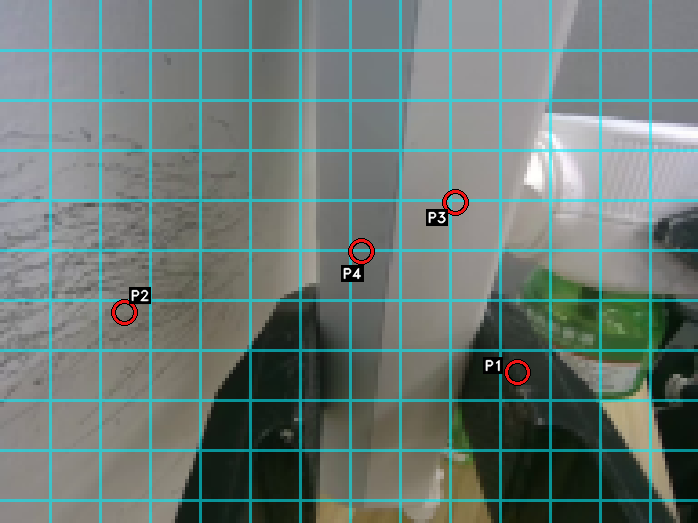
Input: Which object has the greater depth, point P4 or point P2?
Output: point P2
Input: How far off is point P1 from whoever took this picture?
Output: 6 cm
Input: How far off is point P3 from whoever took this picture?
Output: 6 cm
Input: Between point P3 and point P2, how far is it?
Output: 8 cm
